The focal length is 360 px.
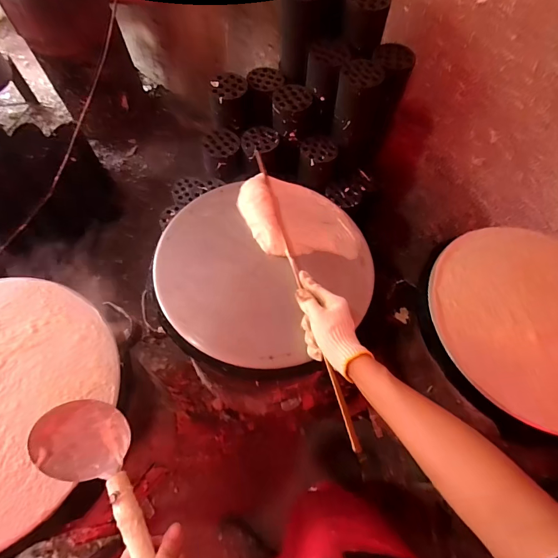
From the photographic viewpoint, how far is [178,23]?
5.032ft

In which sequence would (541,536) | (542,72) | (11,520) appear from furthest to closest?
(542,72) → (11,520) → (541,536)

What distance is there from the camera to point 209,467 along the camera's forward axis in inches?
46.15

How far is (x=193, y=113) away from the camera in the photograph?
1.90 m

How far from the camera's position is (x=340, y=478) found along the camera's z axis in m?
1.23

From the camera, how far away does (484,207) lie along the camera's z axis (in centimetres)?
115.2

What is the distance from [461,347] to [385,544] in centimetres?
30.2

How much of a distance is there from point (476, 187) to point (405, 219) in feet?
1.04

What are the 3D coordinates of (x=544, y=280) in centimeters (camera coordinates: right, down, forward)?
(47.7, 0.2, 64.1)

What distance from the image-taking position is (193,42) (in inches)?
60.75

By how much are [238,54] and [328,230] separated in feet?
3.65

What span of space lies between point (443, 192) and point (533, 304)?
71.7 cm

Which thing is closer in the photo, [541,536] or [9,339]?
[541,536]

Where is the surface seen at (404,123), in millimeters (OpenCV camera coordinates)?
(407, -508, 1152)

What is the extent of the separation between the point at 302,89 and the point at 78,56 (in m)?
1.15

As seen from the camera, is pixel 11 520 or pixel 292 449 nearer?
pixel 11 520

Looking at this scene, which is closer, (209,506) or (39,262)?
(39,262)

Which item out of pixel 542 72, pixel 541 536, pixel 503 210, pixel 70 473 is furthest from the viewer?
pixel 503 210

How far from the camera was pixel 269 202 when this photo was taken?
63.8 cm

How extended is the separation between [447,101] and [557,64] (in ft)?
0.85

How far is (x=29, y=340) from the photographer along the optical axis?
0.54m

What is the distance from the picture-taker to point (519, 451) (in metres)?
0.65

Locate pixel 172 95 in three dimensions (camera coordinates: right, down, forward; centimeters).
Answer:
(-56.8, -97.9, 188.7)
